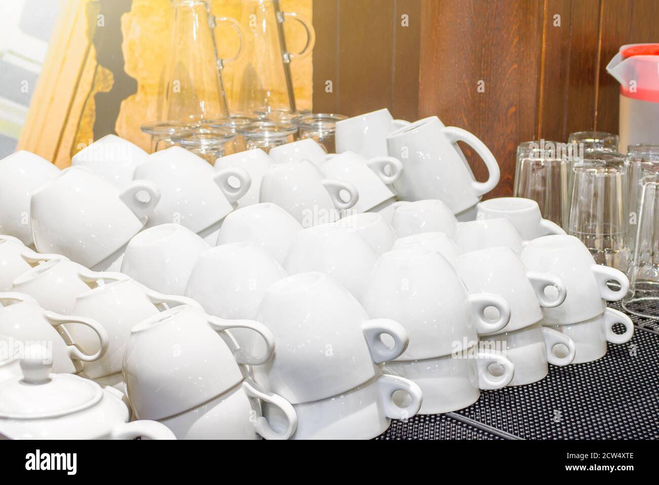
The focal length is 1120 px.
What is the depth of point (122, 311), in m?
0.875
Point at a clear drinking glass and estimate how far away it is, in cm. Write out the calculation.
Pixel: (601, 208)
Edges: (595, 151), (607, 265)
Size in the image = √((607 − 595)² + (265 − 151)²) = 115 px
Actual size ≈ 11.5 cm
Distance = focal length × actual size / size in the image = 1120 × 11.5 / 115 = 112.0 cm
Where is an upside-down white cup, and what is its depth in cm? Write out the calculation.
Pixel: (321, 339)
Edges: (252, 339), (404, 351)
Size in the image = √((404 − 252)² + (351 − 339)²) = 152 px
Actual size ≈ 10.9 cm
Distance = focal length × actual size / size in the image = 1120 × 10.9 / 152 = 80.3 cm
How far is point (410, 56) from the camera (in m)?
1.519
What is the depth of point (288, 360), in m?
0.803
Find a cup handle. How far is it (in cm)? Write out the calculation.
Pixel: (481, 153)
Edges: (454, 126), (496, 186)
Size in the image = √((496 − 454)² + (186 − 126)²) = 73 px
Actual size ≈ 7.3 cm
Distance = focal length × actual size / size in the image = 1120 × 7.3 / 73 = 112.0 cm
